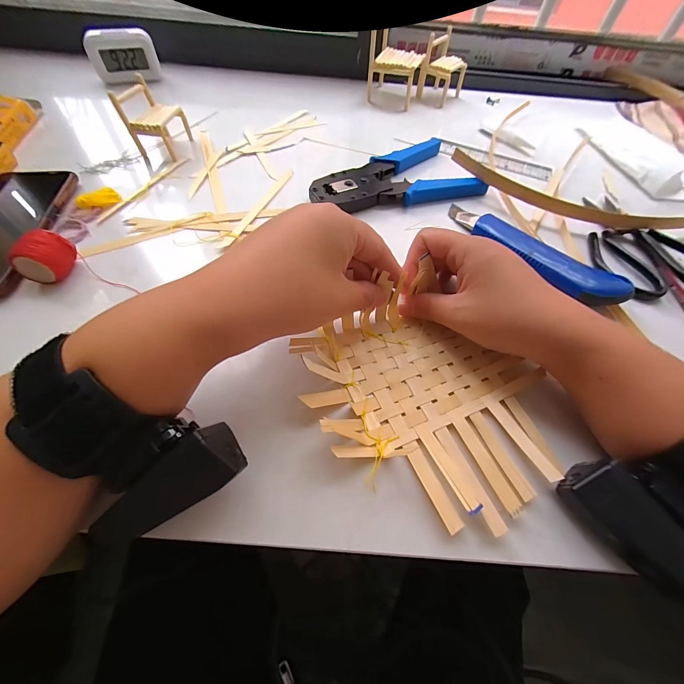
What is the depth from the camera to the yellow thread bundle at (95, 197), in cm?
31.3
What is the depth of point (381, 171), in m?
0.348
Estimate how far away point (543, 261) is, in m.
0.282
